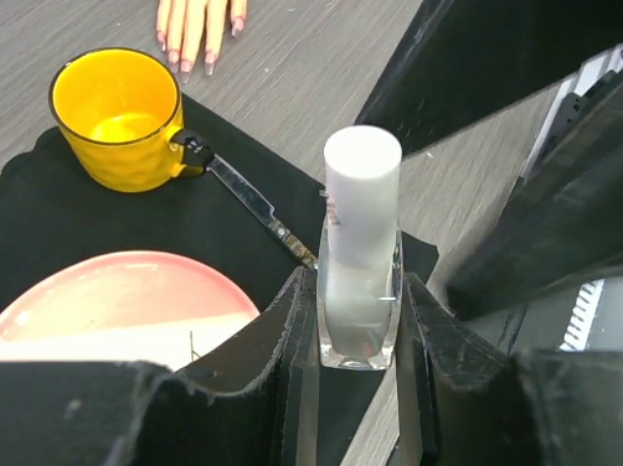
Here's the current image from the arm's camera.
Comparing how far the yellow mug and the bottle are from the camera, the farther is the yellow mug.
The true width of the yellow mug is 8.7 centimetres.
